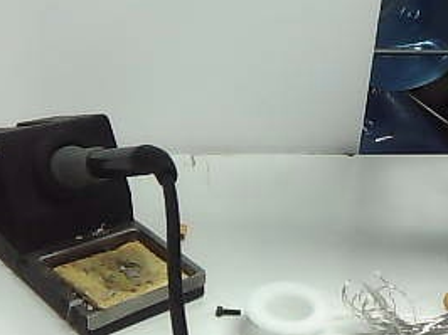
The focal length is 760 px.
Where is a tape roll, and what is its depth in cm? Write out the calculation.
Position in the image: (283, 330)
Endpoints: (243, 324), (325, 324)
Size in pixels = 325 - 243 = 82 px
Real size: about 4.3 cm
Depth = focal length * real size / size in pixels = 760 * 4.3 / 82 = 39.9 cm
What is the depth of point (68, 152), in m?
0.43
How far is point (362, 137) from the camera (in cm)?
71.0
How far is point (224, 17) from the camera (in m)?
0.61
